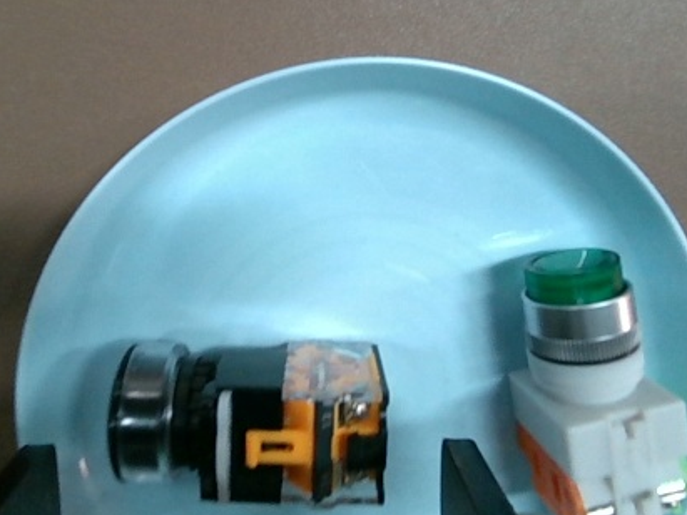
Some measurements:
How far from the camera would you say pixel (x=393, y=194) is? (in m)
Pixel (x=393, y=194) sits about 0.176 m away.
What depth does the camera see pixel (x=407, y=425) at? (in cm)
The camera is 19.0 cm from pixel (x=407, y=425).
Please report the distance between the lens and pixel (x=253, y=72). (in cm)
Its depth is about 16.9 cm.
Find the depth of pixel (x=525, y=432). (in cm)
The depth is 18.6 cm.
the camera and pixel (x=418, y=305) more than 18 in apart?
no
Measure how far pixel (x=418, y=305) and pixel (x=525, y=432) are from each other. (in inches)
Looks like 1.8 in.
